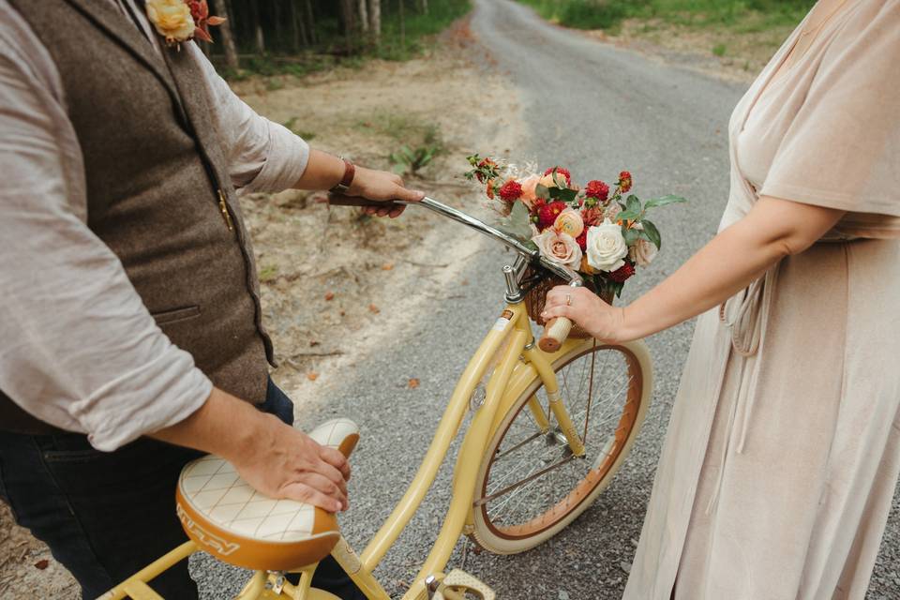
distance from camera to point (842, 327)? 87.0cm
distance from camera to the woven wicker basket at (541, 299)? 118.5cm
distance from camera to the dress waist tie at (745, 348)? 94.8cm
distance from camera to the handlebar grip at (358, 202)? 114.5cm
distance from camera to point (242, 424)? 71.8cm
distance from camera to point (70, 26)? 62.0cm
